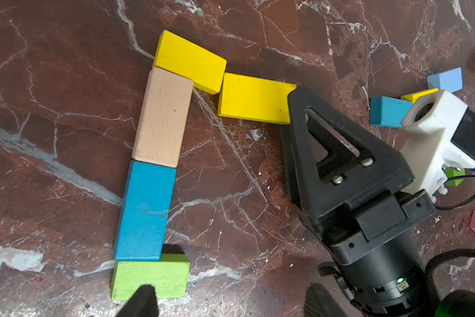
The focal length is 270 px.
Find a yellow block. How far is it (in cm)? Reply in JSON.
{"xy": [181, 57], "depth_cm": 18.9}
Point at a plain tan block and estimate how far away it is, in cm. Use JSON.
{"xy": [170, 89], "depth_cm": 18.4}
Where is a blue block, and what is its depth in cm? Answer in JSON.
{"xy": [146, 201], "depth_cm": 17.8}
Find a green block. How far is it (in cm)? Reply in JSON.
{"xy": [165, 273], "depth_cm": 18.7}
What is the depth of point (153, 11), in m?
0.191
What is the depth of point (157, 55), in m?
0.181
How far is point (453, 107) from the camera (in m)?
0.190
